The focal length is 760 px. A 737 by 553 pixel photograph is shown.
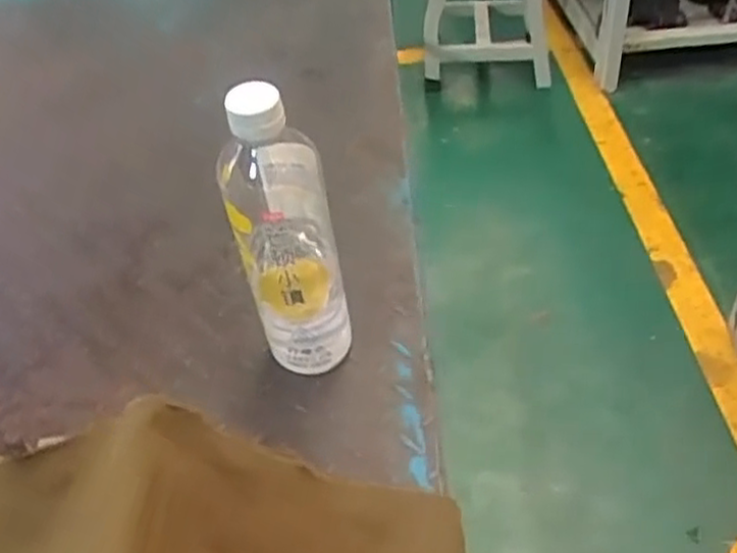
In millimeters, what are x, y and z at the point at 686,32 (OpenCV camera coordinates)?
(911, -700, 2125)

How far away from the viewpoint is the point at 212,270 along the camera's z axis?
2.080 feet

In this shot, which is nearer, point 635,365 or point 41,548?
point 41,548

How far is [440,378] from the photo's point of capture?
131.7 cm

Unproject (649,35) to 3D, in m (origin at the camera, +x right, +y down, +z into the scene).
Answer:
(0.792, -0.680, 2.096)

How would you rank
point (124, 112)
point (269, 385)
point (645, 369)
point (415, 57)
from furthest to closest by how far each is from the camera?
point (415, 57) > point (645, 369) > point (124, 112) > point (269, 385)

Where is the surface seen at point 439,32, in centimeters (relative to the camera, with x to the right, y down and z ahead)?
(22.7, -77.7, 240.6)

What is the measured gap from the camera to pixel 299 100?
1097 mm

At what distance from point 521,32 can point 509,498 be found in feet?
5.51

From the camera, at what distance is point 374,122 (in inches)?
44.46

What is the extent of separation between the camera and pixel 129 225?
2.215ft

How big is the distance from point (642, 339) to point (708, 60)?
123.6cm

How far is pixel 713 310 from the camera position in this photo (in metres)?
1.43

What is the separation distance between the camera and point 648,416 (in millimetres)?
1276

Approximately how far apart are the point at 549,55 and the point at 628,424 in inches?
54.07

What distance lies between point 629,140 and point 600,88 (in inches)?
16.03

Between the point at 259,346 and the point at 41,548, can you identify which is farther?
the point at 259,346

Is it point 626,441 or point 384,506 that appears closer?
point 384,506

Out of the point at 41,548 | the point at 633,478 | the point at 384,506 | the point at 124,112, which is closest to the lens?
the point at 41,548

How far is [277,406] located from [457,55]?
164.1 cm

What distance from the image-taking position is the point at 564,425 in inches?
50.04

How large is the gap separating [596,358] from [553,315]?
0.408ft

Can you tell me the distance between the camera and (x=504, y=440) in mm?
1249
